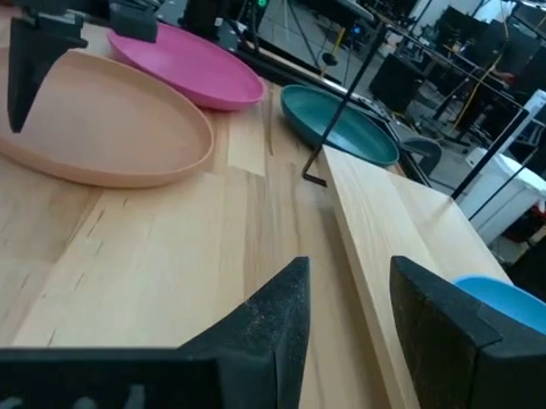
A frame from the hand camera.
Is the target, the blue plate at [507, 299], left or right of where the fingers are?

Right

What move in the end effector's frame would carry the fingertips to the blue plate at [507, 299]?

13.0 cm right, 10.6 cm down and 13.6 cm forward

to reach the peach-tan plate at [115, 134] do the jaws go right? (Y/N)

N

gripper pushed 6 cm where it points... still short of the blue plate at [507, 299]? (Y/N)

Y

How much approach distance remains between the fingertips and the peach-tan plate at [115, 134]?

Roughly 21.9 cm

